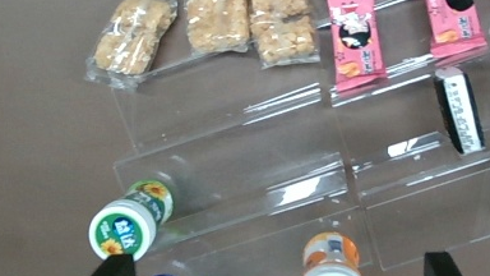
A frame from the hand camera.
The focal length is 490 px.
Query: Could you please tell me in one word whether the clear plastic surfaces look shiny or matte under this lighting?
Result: Shiny
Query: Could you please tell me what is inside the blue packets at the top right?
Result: The packets at the top right are actually pink, and their contents can't be seen.
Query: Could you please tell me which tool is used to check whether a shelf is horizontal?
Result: A spirit level
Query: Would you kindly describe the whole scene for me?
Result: Several packaged snacks and small containers are arranged on and around clear plastic trays on a brownish-grey surface. Clear-wrapped pale golden snacks and pink packets are along the top, with a black and white item at the right. Lower down are a white container with green and yellow flower designs and another with an orange label.
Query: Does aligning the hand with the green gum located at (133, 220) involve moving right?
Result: No.
